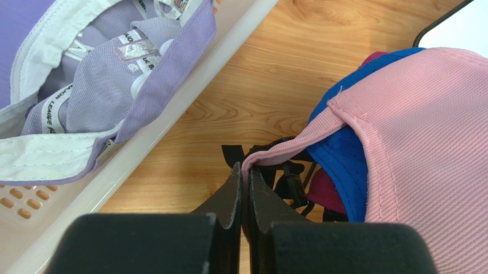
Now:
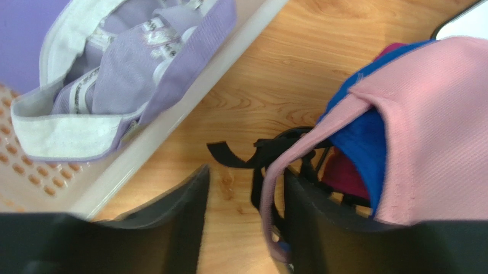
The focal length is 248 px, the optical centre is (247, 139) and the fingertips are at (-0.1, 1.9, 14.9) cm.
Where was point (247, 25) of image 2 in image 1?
[230, 35]
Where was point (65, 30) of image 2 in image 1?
[39, 44]
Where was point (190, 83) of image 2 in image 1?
[169, 97]
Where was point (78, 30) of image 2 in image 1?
[53, 44]
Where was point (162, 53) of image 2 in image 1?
[139, 67]
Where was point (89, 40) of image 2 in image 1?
[65, 54]
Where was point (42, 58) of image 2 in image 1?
[14, 74]
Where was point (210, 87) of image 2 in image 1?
[192, 99]
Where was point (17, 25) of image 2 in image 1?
out of view
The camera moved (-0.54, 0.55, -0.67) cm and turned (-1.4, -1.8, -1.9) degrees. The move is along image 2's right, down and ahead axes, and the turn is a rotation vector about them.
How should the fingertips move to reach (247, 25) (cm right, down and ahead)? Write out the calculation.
In image 1: (230, 35)
Lens distortion: small
Corrected for the turn = (230, 35) rotated by (1.4, 1.8, 1.9) degrees = (241, 28)
Shift in x = 241 − 247 = -6 px, too small to triangulate
Depth ≈ 19.0 cm
Right of the camera = (x − centre x) × depth / focal length = (247 − 247) × 19.0 / 248 = 0.0 cm
Down from the camera = (y − centre y) × depth / focal length = (25 − 139) × 19.0 / 248 = -8.7 cm
From the fingertips = (right, down, depth) − fingertips = (0.0, -8.7, 19.0) − (-0.1, 1.9, 14.9) = (0.1, -10.6, 4.1) cm
Would the fingertips close on that exact spot? no
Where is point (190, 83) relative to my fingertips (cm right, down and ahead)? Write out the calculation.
In image 1: (169, 97)
Lens distortion: small, but the shift is too small to rely on once the turn is undone
Depth ≈ 15.2 cm
Right of the camera = (x − centre x) × depth / focal length = (190 − 247) × 15.2 / 248 = -3.5 cm
Down from the camera = (y − centre y) × depth / focal length = (83 − 139) × 15.2 / 248 = -3.4 cm
From the fingertips = (right, down, depth) − fingertips = (-3.5, -3.4, 15.2) − (-0.1, 1.9, 14.9) = (-3.4, -5.3, 0.3) cm
Would the fingertips close on that exact spot? no
